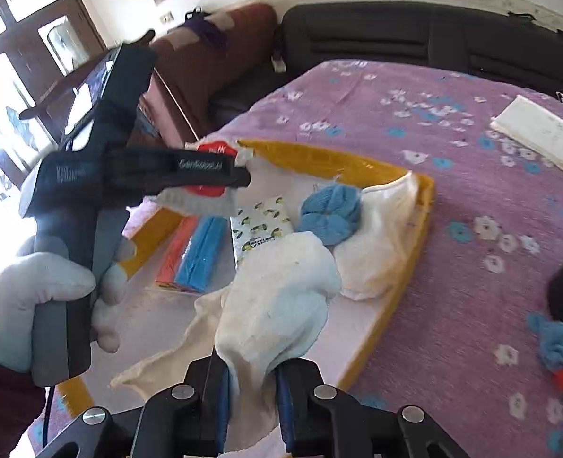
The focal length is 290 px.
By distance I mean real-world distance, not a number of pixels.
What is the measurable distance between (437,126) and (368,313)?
30.1 cm

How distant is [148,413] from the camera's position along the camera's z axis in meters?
0.06

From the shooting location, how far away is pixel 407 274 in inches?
7.75

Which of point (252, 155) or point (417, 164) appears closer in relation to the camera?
point (417, 164)

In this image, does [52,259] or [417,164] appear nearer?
[52,259]

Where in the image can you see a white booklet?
(546,142)

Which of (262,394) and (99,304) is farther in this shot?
(99,304)

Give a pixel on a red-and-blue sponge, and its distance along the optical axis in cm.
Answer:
[196,251], 25.8 cm

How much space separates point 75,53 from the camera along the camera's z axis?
2008mm

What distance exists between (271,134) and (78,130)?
0.32 metres

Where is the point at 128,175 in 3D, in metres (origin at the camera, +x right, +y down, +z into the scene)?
(-0.075, -0.028, 0.128)

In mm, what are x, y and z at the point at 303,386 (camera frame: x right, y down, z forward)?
(8, 46, 78)

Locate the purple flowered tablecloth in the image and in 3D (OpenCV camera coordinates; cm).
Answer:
(442, 161), at (18.9, -8.3, 29.7)

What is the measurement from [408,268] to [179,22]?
256.5 cm

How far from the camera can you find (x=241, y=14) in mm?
1309

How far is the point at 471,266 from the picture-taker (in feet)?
0.67

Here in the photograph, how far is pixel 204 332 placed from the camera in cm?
12.2

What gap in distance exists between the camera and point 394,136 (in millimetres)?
350

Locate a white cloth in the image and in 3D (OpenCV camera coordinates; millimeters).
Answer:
(277, 293), at (-1, 23, 101)

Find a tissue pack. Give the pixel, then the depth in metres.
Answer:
[260, 227], 0.249 metres

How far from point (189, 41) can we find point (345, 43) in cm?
75.7

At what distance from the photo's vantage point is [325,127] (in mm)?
400
